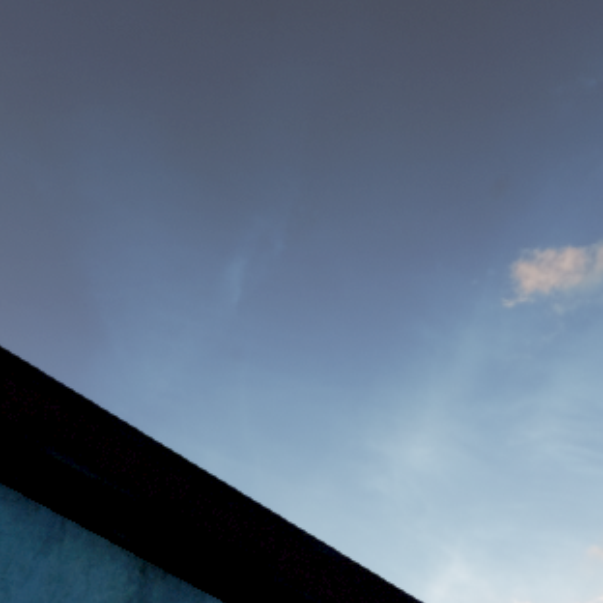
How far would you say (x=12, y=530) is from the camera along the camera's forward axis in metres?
1.30

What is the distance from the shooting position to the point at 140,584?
4.74 ft

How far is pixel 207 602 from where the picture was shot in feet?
5.07

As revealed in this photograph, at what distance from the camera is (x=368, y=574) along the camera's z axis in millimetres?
1845

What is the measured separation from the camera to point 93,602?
135 centimetres

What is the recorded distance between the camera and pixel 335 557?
1.79m

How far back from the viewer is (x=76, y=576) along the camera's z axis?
1348mm

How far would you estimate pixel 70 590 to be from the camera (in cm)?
133

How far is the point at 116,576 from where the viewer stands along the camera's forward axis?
1.41m
